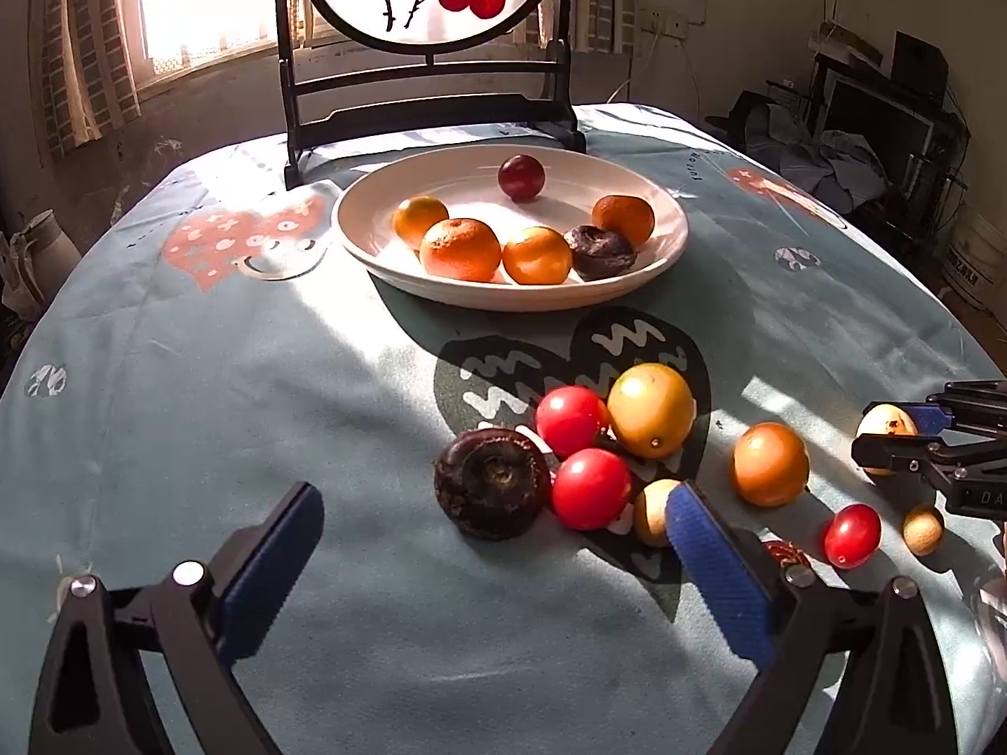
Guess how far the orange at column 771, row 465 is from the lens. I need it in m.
0.14 m

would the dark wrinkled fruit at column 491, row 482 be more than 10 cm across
No

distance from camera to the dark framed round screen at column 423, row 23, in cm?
39 cm

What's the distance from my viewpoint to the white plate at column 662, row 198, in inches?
12 in

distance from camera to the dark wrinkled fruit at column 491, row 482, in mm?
152 mm

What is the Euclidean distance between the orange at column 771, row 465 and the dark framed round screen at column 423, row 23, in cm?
54 cm

